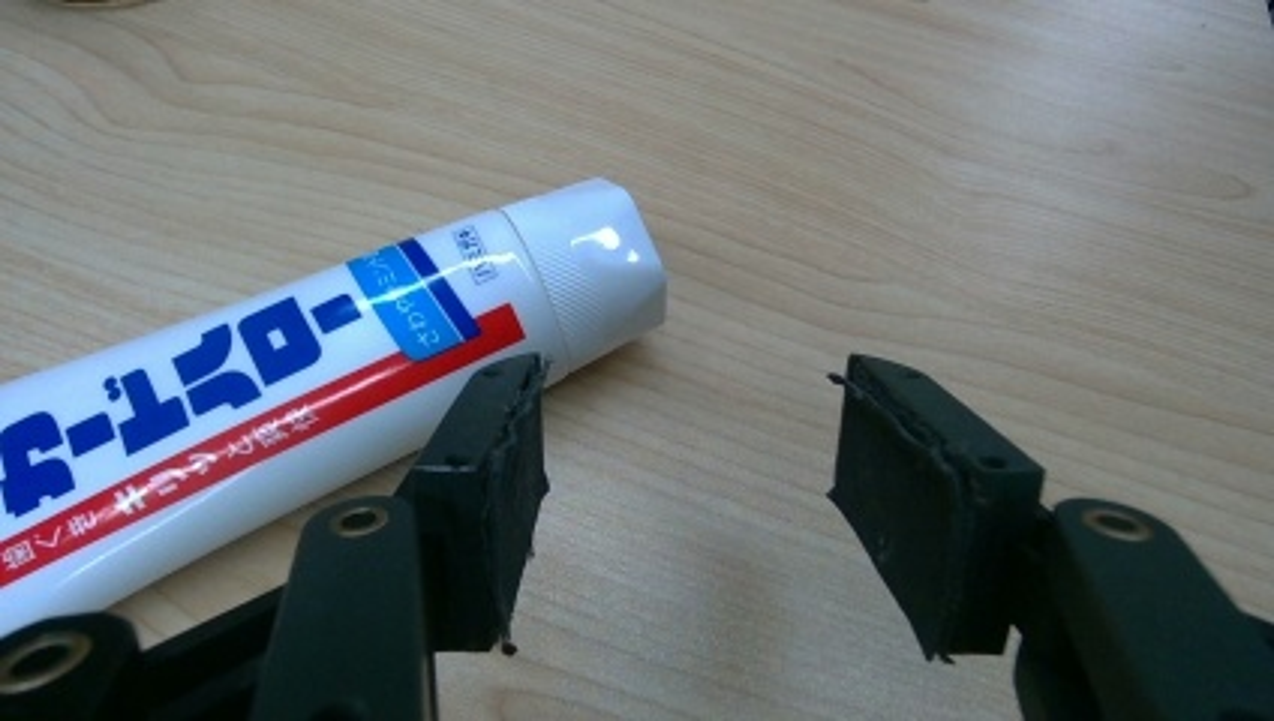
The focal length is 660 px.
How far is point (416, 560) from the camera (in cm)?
6.1
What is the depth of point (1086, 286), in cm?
18.4
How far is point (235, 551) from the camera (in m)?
0.13
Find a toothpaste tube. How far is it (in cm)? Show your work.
Position in the image: (304, 374)
Edge pixels: (274, 289), (344, 484)
Apparent size = √((344 - 274)² + (484 - 289)²) = 207 px
Physical size ≈ 4.0 cm
Depth = focal length · physical size / apparent size = 660 · 4.0 / 207 = 12.8 cm
